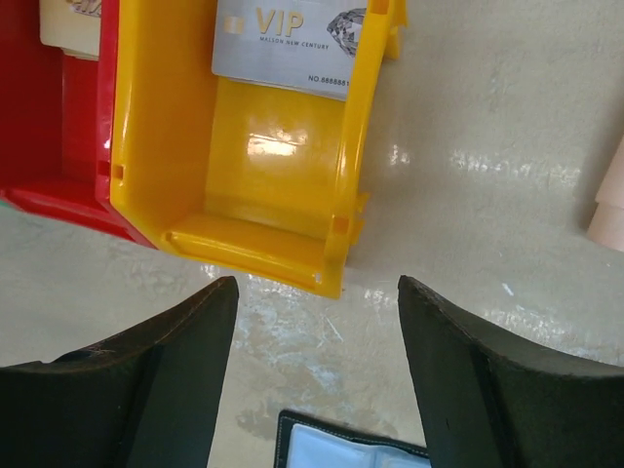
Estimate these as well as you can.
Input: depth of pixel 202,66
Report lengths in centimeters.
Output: About 21.9cm
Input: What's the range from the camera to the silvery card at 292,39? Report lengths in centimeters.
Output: About 20.0cm
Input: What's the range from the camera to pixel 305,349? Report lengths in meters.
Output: About 0.275m
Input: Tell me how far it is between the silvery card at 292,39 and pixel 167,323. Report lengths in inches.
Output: About 6.5in
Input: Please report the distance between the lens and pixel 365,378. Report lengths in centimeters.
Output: About 26.9cm
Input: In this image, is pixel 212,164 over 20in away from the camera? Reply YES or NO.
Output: NO
